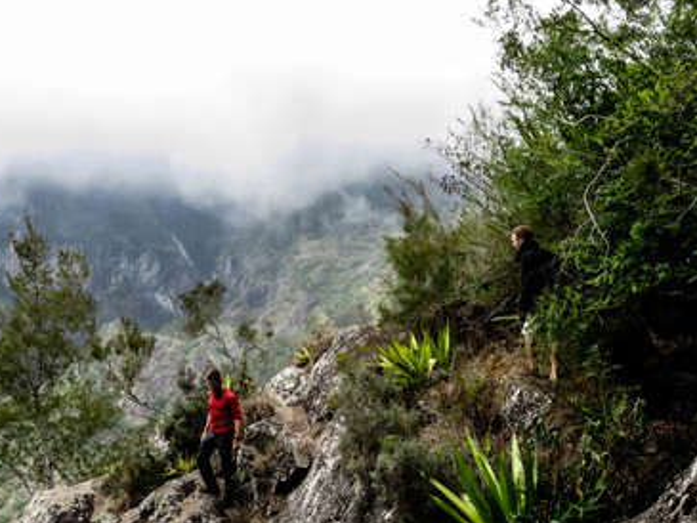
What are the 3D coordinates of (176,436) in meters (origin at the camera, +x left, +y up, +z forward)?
(3.74, -3.86, 13.59)

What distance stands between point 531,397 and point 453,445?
119 centimetres

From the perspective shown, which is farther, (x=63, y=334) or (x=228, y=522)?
(x=63, y=334)

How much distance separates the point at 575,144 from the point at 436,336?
4390 millimetres

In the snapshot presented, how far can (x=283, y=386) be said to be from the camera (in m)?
14.1

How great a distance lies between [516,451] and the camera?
19.9 feet

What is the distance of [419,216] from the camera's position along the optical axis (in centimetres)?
1122

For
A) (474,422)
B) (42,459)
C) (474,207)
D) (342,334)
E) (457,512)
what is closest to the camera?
(457,512)

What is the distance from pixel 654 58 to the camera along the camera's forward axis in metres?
6.24

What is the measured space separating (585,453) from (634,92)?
330 centimetres

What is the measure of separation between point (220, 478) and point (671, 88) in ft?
31.5

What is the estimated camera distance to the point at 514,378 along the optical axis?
7.98 meters

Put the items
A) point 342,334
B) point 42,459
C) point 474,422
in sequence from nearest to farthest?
point 474,422 < point 342,334 < point 42,459

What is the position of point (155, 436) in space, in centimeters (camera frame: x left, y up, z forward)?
(445, -409, 1439)

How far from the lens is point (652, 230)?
6.10 m

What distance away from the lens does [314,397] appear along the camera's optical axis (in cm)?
1262

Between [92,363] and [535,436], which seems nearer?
[535,436]

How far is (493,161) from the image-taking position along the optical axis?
9.30 m

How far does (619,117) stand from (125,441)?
52.1ft

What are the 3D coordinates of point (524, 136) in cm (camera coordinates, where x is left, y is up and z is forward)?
(-209, 140, 814)

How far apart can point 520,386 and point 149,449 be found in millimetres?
9439

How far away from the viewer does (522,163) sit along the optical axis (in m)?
7.62

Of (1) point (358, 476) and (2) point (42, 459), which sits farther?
(2) point (42, 459)
